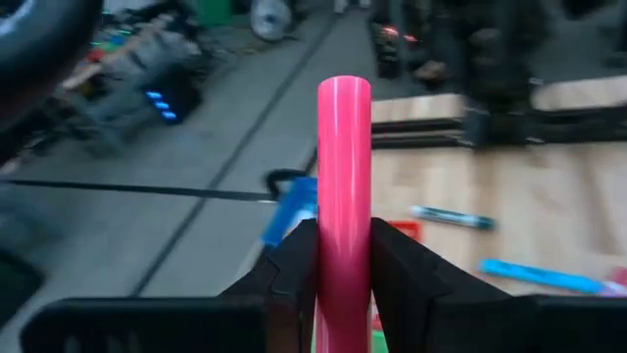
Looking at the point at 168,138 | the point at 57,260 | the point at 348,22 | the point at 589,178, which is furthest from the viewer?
the point at 348,22

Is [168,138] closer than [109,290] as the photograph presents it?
No

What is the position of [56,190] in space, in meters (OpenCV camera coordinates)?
(-2.739, 0.117, 3.316)

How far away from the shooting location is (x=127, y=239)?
229.2 centimetres

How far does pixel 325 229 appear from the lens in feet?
0.319

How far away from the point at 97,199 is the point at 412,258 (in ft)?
11.391

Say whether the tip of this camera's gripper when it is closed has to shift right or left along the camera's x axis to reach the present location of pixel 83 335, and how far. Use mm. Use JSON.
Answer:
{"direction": "left", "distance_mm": 37}

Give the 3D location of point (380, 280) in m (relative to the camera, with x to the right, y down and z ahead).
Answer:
(0.018, 0.028, 0.087)

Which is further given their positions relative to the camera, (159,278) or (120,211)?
(120,211)

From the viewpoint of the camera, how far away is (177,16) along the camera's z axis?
3.871m

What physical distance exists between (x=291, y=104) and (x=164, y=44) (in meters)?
1.993

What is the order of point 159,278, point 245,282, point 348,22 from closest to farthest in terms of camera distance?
point 245,282 < point 159,278 < point 348,22

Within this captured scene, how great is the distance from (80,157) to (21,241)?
3.929 feet

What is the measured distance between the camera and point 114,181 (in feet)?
9.968

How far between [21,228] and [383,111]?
12.177ft

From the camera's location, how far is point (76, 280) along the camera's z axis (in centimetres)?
215.4

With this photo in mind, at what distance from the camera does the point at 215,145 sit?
2885 mm

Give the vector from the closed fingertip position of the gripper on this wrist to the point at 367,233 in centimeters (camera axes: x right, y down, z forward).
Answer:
(0.6, -0.2, -1.2)

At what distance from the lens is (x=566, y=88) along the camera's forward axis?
2.031 feet

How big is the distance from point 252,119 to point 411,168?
2589 mm

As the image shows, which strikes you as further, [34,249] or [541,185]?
[34,249]

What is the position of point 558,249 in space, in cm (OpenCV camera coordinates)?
(32.5, 9.3, 41.9)

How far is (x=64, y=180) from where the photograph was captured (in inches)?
136.17

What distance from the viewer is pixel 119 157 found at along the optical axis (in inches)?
132.84

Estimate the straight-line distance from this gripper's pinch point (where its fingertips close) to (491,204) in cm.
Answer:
47.8

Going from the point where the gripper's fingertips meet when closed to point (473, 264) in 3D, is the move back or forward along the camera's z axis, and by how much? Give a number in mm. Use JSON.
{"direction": "forward", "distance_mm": 336}

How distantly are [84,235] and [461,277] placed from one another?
3128mm
